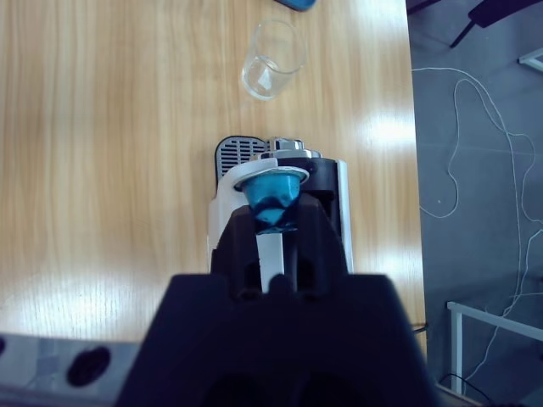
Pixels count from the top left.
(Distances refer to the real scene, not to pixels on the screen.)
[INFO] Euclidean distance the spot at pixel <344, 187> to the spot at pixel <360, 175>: 29 cm
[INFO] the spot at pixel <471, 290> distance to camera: 166 cm
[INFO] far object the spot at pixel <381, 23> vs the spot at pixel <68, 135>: the spot at pixel <381, 23>
